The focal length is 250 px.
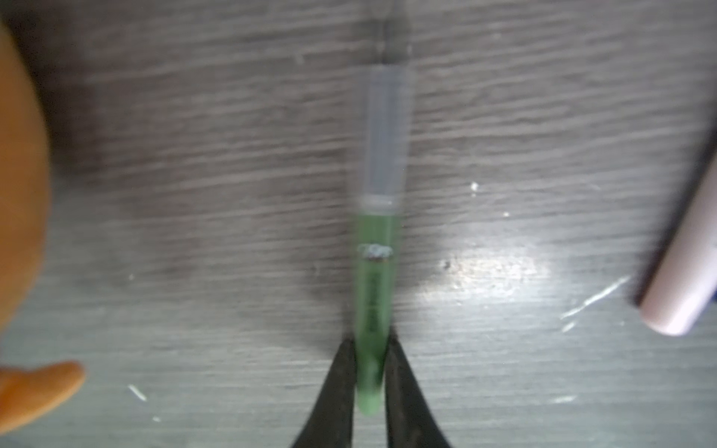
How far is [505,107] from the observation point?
2.47 inches

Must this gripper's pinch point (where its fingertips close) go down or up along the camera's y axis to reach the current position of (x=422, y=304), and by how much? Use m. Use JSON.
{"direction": "up", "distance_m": 0.022}

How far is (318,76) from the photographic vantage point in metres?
0.062

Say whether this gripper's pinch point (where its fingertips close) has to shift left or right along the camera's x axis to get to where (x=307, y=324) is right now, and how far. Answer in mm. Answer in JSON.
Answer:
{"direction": "left", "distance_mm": 21}

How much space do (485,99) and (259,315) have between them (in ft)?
0.318

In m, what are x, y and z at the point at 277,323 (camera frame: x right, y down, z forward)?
(-0.033, 0.038, 0.093)

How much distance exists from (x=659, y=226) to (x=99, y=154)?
0.533 ft

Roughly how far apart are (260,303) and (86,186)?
2.43 inches

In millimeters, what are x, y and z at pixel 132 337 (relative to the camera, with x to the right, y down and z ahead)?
(-93, 46, 99)

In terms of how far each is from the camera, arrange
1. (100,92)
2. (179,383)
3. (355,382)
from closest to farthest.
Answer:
1. (100,92)
2. (355,382)
3. (179,383)

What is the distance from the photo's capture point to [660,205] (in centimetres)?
7.0

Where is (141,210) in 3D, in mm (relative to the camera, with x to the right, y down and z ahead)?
(-70, -1, 78)

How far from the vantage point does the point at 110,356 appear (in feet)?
0.340

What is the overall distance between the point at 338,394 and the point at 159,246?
72 mm

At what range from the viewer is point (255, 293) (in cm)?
8.8

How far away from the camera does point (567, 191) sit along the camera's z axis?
7.0 centimetres

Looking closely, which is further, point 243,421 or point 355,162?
point 243,421

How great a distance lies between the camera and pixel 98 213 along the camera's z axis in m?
0.079

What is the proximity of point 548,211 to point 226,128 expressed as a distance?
9.3 cm

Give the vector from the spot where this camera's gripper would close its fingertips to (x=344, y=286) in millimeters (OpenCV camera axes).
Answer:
(-7, -28, -9)

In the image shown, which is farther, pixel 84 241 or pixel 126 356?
pixel 126 356

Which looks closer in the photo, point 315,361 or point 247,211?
point 247,211

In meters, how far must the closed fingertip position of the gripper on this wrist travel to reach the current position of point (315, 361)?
0.021

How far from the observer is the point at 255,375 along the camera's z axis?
0.341 ft

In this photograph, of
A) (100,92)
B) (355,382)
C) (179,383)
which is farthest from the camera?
(179,383)

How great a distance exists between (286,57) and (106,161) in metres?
0.061

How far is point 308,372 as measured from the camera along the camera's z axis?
10.2 centimetres
